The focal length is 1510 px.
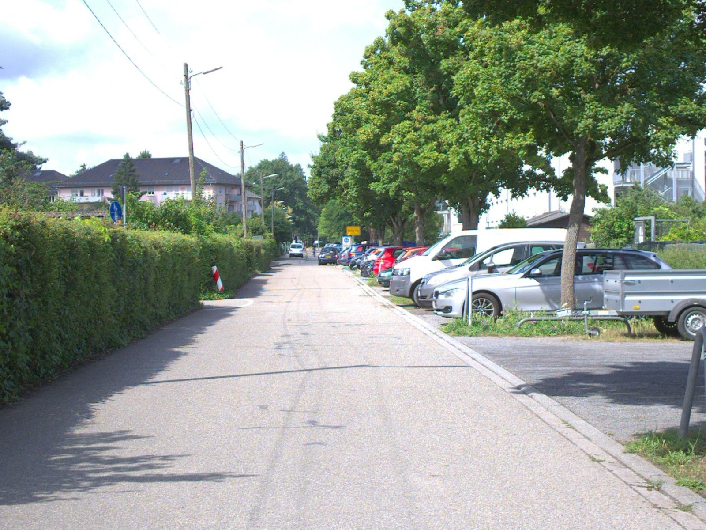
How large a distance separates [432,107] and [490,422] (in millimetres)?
26048

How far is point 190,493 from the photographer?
29.4 feet

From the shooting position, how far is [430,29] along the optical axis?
38.0 metres

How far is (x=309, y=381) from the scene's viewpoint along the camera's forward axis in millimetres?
16113

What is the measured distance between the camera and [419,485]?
9.47m

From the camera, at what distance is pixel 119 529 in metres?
7.95

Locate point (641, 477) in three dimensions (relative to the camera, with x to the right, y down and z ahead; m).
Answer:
(1.89, 1.38, 9.95)

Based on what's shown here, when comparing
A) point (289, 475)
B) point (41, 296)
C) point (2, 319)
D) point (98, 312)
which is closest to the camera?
point (289, 475)

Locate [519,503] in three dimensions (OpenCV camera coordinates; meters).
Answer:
(0.97, 1.38, 8.84)

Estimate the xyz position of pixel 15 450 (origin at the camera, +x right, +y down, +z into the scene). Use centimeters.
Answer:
(-239, 131, 1067)

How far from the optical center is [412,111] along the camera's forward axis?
129 ft

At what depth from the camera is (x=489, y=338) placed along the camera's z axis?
24.4m

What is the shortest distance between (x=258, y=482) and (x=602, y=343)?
13.7 m

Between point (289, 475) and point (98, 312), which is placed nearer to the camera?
point (289, 475)

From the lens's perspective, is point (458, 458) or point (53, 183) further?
point (53, 183)

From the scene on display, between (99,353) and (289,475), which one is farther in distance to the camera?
(99,353)

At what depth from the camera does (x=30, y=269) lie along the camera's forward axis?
14.5 metres

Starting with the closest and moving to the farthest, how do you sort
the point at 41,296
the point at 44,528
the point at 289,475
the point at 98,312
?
1. the point at 44,528
2. the point at 289,475
3. the point at 41,296
4. the point at 98,312

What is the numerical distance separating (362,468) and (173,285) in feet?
58.3

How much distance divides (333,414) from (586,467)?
131 inches

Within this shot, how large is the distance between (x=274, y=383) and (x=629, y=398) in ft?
12.1

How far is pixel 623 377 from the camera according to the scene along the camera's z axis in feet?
55.2

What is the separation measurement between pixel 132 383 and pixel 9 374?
248cm
